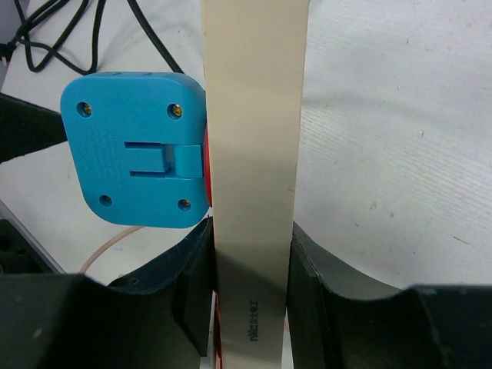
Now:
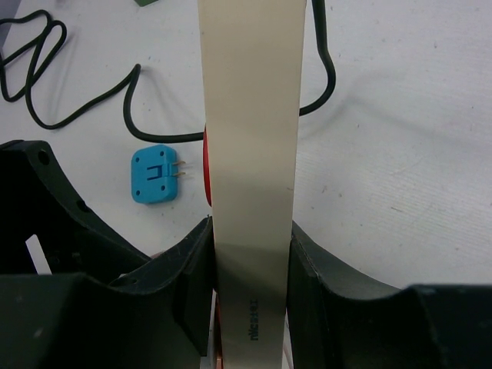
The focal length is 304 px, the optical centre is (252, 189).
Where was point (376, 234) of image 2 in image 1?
[431, 266]
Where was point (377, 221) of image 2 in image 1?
[434, 251]
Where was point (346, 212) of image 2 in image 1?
[397, 235]
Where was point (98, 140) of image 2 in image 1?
hidden
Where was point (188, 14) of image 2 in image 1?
out of view
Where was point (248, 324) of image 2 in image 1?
moved
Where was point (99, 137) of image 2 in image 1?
hidden
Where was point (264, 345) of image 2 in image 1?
moved
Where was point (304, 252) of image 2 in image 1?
on the gripper
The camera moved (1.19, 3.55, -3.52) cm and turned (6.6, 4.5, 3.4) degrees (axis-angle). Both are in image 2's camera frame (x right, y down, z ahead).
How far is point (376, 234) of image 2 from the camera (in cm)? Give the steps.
Same point in image 1: (431, 266)
Lens distortion: small
Without the rotation = (431, 266) rotated by (-6.6, -4.5, -3.4) degrees = (411, 290)
Disparity in y = 290 - 234 = 56 px
Pixels from centre = 290 - 189 = 101 px
Depth = (focal length · move down - pixels from centre · move ahead) / disparity = (304 · 3.55 - 101 · (-3.52)) / 56 = (1079.2 - (-355.52)) / 56 = 1434.72 / 56 = 25.6 cm
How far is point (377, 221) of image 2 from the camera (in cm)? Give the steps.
Same point in image 1: (434, 251)
Lens distortion: small
Without the rotation = (434, 251) rotated by (-6.6, -4.5, -3.4) degrees = (412, 275)
Disparity in y = 275 - 221 = 54 px
Pixels from centre = 275 - 189 = 86 px
Depth = (focal length · move down - pixels from centre · move ahead) / disparity = (304 · 3.55 - 86 · (-3.52)) / 54 = (1079.2 - (-302.72)) / 54 = 1381.92 / 54 = 25.6 cm
